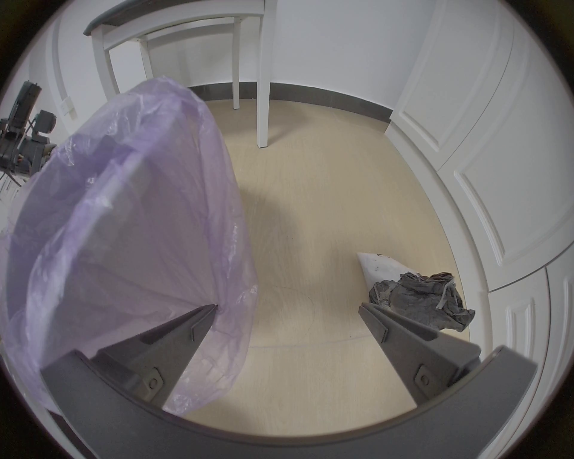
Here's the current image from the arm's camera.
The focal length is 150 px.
The spot at <275, 119> sits deeper in the scene than the spot at <335, 353>, by 344 millimeters.
Between the spot at <406, 157> and the spot at <300, 202>, the nearer to the camera turns out to be the spot at <300, 202>.
The spot at <202, 356> appears at a camera distance of 176 millimeters.
